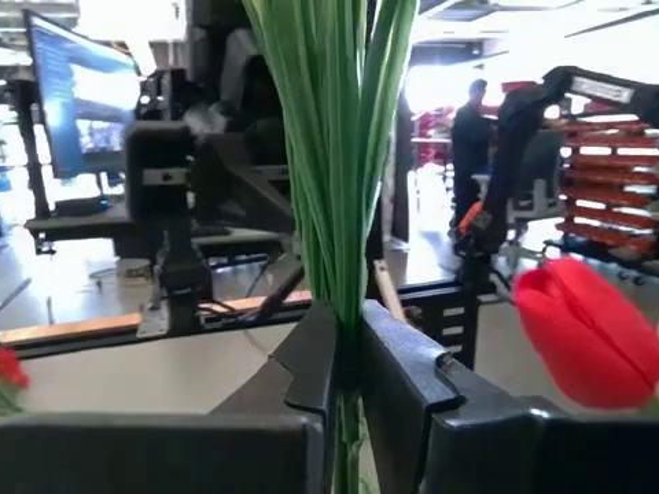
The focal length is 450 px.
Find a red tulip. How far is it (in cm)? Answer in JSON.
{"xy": [592, 335], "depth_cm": 12.4}
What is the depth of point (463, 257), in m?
0.963
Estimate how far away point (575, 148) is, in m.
3.674
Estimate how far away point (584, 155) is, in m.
3.620
